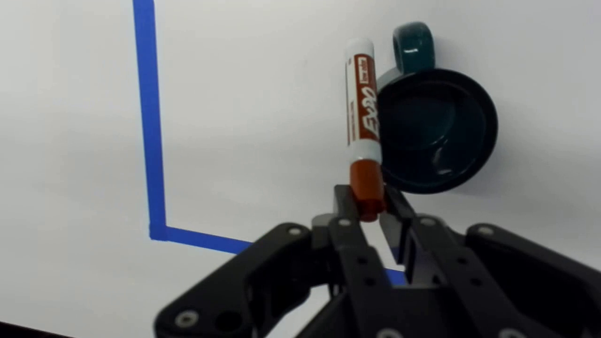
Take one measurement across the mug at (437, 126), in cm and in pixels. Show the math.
Real span ≈ 12.3 cm
Endpoints: (430, 32), (443, 191)
Apparent span = √((443 − 430)² + (191 − 32)²) = 160 px
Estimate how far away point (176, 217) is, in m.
0.45
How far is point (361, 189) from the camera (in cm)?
15.9
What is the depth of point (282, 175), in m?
0.41
